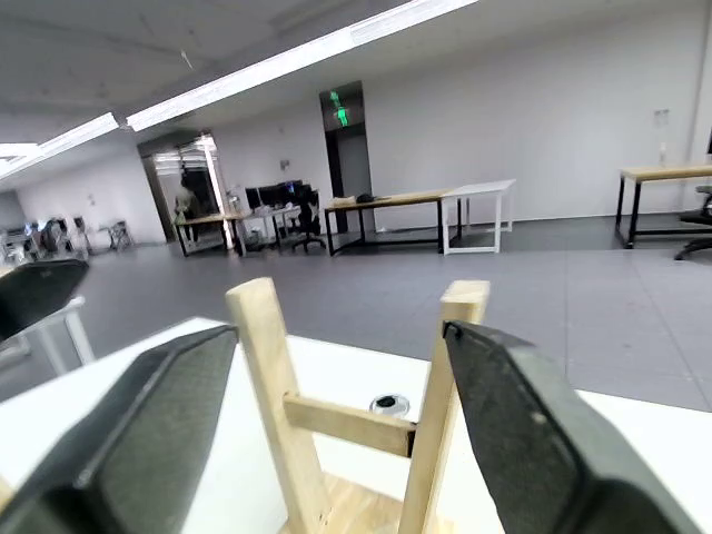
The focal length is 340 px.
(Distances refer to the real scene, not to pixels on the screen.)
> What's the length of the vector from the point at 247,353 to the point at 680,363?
Approximately 184.4 centimeters.
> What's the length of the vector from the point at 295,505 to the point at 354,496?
Approximately 7.1 centimeters.
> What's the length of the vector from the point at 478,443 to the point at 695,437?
Approximately 38.7 centimeters.
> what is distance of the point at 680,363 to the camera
Somewhere near 136.3 centimeters.
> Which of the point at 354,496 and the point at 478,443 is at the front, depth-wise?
Pretty sure it's the point at 478,443.
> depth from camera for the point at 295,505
22.0 centimeters.
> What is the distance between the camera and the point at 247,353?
The depth is 18.4 centimeters.
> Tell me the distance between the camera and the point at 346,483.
Its depth is about 28.8 centimeters.
